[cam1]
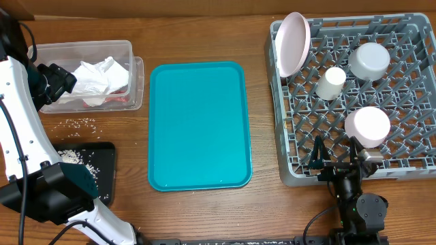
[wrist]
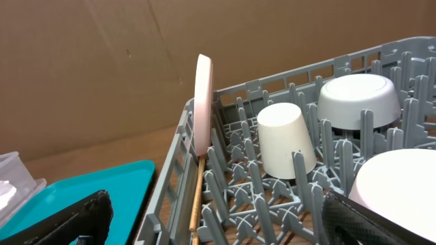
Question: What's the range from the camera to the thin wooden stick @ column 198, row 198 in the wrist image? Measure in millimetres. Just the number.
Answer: 313

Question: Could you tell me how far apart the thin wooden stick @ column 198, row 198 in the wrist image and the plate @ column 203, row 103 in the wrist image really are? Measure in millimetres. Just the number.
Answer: 135

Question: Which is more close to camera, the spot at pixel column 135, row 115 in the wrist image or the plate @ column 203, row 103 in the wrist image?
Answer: plate @ column 203, row 103 in the wrist image

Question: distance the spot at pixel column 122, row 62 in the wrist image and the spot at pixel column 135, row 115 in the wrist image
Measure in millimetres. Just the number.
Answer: 157

